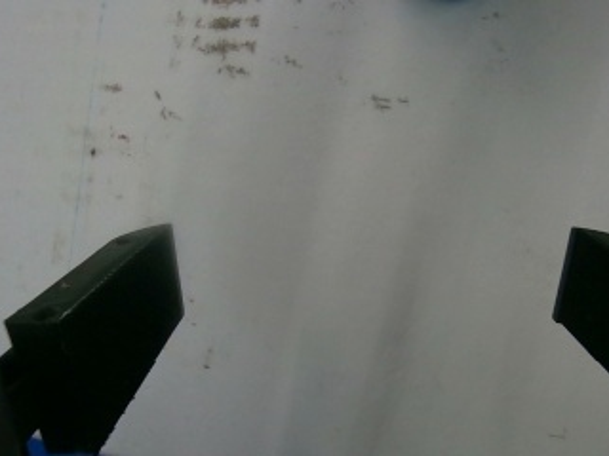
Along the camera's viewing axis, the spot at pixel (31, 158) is 20.7 cm out.
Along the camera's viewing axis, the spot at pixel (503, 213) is 17.5 cm out.
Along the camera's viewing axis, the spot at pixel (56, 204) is 20.6 cm out.
